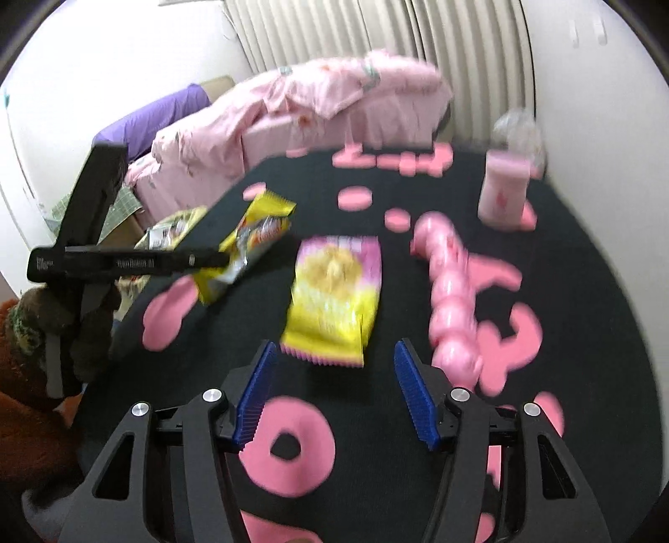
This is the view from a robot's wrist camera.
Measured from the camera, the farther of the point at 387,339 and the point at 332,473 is the point at 387,339.
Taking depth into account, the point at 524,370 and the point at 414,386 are 100mm apart.
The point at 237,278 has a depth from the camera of 224mm.
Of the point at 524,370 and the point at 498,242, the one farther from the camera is the point at 498,242.
